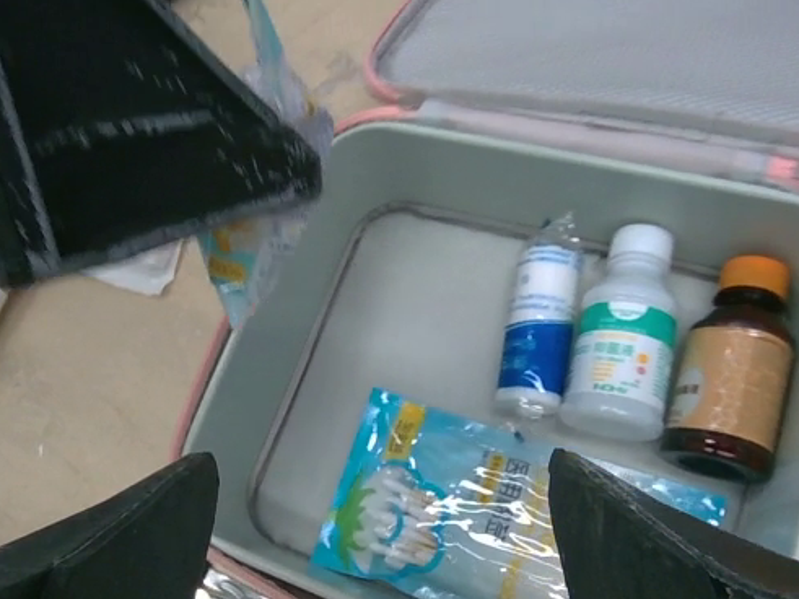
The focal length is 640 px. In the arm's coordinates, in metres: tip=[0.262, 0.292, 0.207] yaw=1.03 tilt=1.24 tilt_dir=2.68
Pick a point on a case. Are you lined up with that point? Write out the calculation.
Case: pixel (695, 113)
Going straight down, the gripper lands at: (467, 547)
Offset right in the picture ≈ 0.113 m
Offset up in the picture ≈ 0.167 m
Picture right, in the arm's axes = (cos(yaw), sin(yaw)) = (cos(1.03), sin(1.03)) = (0.515, 0.857)
Picture up, in the arm's axes = (-sin(yaw), cos(yaw)) = (-0.857, 0.515)
Move = offset right × picture right + offset up × picture up = 0.113 × (0.515, 0.857) + 0.167 × (-0.857, 0.515) = (-0.085, 0.183) m
Goal = tip + move = (0.262, 0.292) + (-0.085, 0.183) = (0.177, 0.475) m
Length of the move = √((-0.085)² + 0.183²) = 0.202 m
Lined up (within 0.02 m)? 0.202 ≥ 0.02, so no
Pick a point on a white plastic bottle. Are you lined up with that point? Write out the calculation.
White plastic bottle: pixel (617, 389)
Going straight down, the gripper lands at: (467, 547)
Offset right in the picture ≈ 0.071 m
Offset up in the picture ≈ 0.062 m
Picture right, in the arm's axes = (cos(yaw), sin(yaw)) = (cos(1.03), sin(1.03)) = (0.515, 0.857)
Picture up, in the arm's axes = (-sin(yaw), cos(yaw)) = (-0.857, 0.515)
Move = offset right × picture right + offset up × picture up = 0.071 × (0.515, 0.857) + 0.062 × (-0.857, 0.515) = (-0.017, 0.093) m
Goal = tip + move = (0.262, 0.292) + (-0.017, 0.093) = (0.245, 0.385) m
Length of the move = √((-0.017)² + 0.093²) = 0.095 m
Lined up (within 0.02 m)? 0.095 ≥ 0.02, so no
